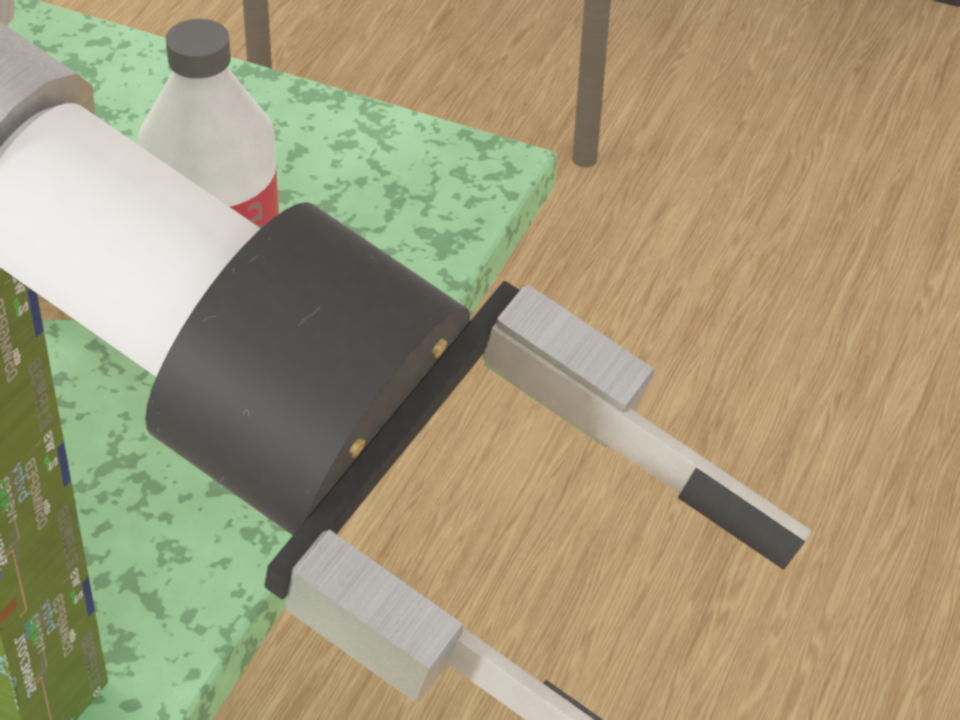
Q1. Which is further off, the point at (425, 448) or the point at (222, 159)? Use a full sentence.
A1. Comparing how far the point at (425, 448) and the point at (222, 159) are from the camera, the farther is the point at (425, 448).

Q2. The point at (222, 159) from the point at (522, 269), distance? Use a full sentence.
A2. Going straight from the point at (222, 159) to the point at (522, 269) covers 1.13 m.

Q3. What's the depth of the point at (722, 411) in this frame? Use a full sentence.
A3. From the lens, the point at (722, 411) is about 1.93 m away.

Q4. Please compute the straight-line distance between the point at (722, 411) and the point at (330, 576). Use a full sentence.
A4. A string stretched from the point at (722, 411) to the point at (330, 576) would measure 1.50 m.

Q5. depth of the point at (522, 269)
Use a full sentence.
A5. The estimated depth of the point at (522, 269) from the camera is 2.06 m.

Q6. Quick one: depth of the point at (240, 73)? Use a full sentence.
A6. The depth at the point at (240, 73) is 1.23 m.

